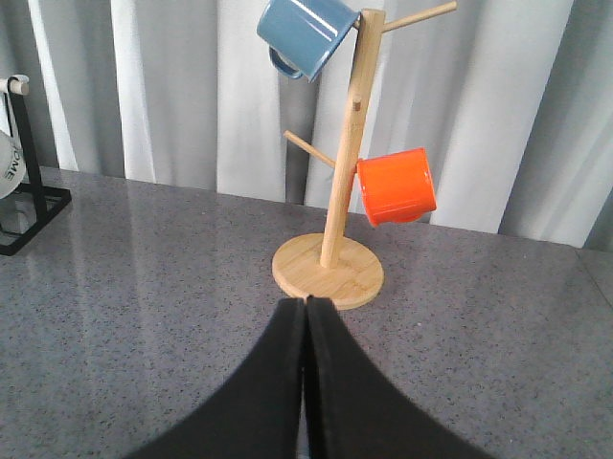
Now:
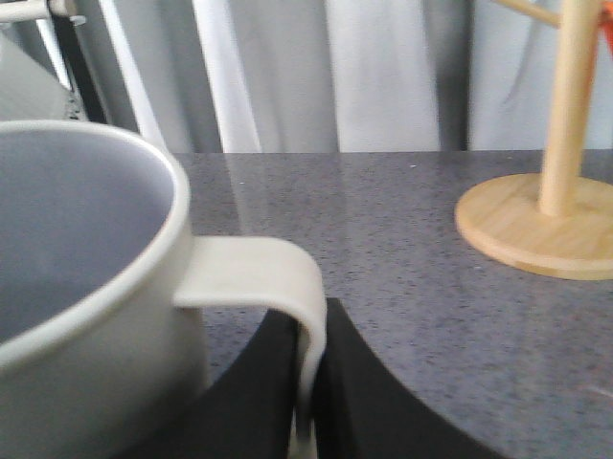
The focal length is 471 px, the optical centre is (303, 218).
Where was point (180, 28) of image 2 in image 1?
[100, 81]
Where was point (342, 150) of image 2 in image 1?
[217, 190]
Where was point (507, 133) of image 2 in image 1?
[327, 198]
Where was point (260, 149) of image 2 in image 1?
[154, 179]
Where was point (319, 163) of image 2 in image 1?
[197, 201]
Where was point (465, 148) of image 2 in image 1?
[302, 200]
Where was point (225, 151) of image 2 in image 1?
[127, 177]
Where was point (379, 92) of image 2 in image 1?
[246, 157]
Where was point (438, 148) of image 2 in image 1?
[283, 199]
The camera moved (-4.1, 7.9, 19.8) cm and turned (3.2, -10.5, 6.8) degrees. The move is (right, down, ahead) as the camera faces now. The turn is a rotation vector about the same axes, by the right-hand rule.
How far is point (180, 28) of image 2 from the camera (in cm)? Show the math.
Same point in image 1: (100, 81)
Lens distortion: small
With the camera's turn undone = (100, 81) rotated by (-3.2, 10.5, -6.8) degrees = (186, 135)
Parallax in y = 135 − 28 = 107 px
Pixels from centre = 135 − 218 = -83 px
Depth = (focal length × move down − pixels from centre × move ahead) ÷ parallax = (471 × 7.9 − (-83) × 19.8) ÷ 107 = (3720.9 − (-1643.4)) ÷ 107 = 5364.3 ÷ 107 = 50.1 cm
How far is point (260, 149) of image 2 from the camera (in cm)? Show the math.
Same point in image 1: (154, 179)
Lens distortion: small
With the camera's turn undone = (154, 179) rotated by (-3.2, 10.5, -6.8) degrees = (243, 219)
Parallax in y = 219 − 149 = 70 px
Pixels from centre = 219 − 218 = 1 px
Depth = (focal length × move down − pixels from centre × move ahead) ÷ parallax = (471 × 7.9 − 1 × 19.8) ÷ 70 = (3720.9 − 19.8) ÷ 70 = 3701.1 ÷ 70 = 52.9 cm
